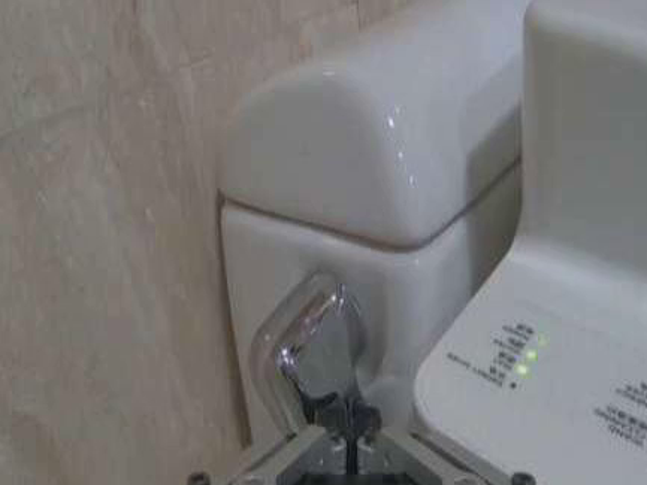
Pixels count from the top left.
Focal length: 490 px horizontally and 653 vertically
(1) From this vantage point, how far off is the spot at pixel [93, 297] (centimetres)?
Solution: 27.4 cm
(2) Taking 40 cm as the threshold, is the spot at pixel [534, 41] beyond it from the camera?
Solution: nope
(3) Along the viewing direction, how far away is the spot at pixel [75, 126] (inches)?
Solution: 10.3 in
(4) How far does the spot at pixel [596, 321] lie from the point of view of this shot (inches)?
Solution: 8.3 in
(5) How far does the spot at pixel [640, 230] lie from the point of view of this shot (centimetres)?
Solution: 20.5 cm
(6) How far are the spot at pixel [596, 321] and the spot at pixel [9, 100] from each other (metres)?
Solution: 0.289 m
